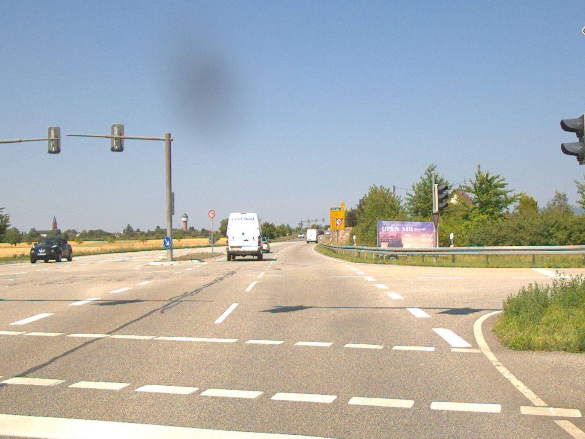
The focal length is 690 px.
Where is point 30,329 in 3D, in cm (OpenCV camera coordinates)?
(-410, 165, 1101)

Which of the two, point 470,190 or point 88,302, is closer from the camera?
point 88,302

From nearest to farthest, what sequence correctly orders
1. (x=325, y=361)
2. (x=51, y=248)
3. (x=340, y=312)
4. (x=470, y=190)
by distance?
(x=325, y=361) < (x=340, y=312) < (x=51, y=248) < (x=470, y=190)

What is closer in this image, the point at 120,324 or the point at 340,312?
the point at 120,324

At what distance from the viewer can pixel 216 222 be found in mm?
55093

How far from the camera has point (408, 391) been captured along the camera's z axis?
647cm

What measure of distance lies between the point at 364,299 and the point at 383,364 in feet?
23.5

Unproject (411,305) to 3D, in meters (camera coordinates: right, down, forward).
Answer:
(2.36, 1.62, 13.56)

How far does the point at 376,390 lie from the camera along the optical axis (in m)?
6.57

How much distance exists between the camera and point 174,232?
36.0 m

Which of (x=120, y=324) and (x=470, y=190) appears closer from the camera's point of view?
(x=120, y=324)

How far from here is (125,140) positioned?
35.9m

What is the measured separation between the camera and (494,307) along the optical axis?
1312 centimetres

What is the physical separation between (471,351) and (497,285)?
10.1m

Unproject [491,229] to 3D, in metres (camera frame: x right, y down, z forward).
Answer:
(12.79, 0.61, 43.61)

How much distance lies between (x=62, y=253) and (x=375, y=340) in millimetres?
38895

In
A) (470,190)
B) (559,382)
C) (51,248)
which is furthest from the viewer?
(470,190)

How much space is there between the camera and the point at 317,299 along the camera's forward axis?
15.0 m

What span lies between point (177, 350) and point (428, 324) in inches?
161

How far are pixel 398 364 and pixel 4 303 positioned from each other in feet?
34.9

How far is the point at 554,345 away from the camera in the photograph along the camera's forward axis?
8.38 m

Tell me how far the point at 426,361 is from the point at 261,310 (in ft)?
18.8

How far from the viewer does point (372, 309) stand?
12939 mm
